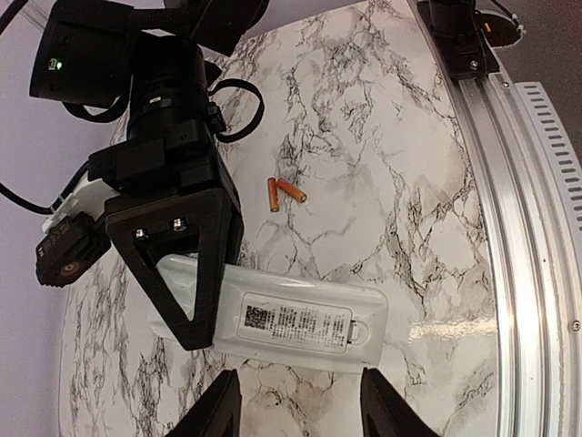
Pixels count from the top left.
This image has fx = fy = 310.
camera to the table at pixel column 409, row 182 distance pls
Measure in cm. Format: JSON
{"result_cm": 30.0}
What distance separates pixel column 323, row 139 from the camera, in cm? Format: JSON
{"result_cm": 36.6}
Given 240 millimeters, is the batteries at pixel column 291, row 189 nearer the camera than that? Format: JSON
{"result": false}
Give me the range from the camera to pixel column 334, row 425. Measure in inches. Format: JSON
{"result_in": 9.5}
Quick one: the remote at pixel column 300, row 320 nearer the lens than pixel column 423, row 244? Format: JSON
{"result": true}
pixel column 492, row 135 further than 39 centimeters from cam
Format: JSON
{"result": false}
